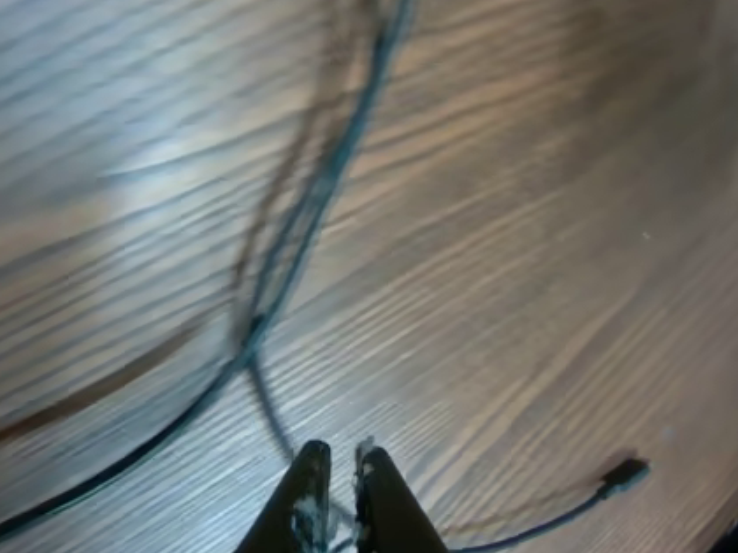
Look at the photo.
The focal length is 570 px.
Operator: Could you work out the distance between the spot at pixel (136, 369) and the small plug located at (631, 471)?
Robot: Approx. 276 mm
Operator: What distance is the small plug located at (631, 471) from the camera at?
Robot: Approx. 326 mm
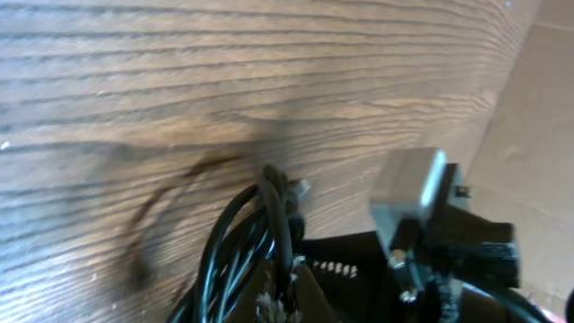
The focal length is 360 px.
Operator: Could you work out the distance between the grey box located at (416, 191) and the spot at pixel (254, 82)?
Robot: Approx. 86 mm
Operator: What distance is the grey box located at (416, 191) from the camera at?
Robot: Approx. 138 mm
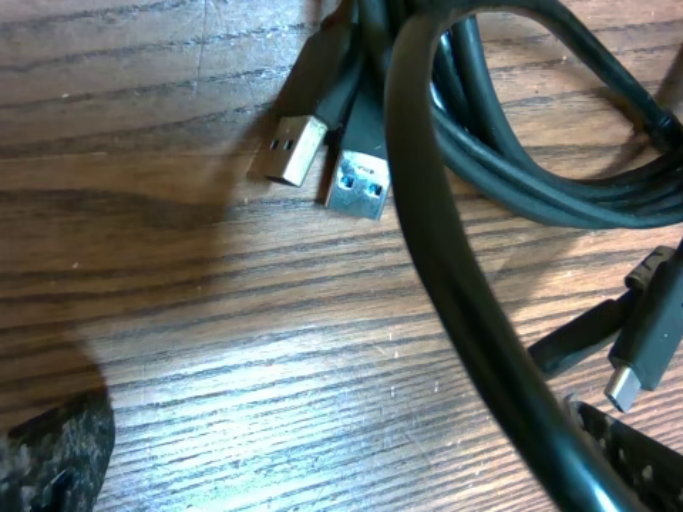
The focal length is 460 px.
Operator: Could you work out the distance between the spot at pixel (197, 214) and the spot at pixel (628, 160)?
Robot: Approx. 114 mm
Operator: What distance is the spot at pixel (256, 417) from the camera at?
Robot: Approx. 108 mm
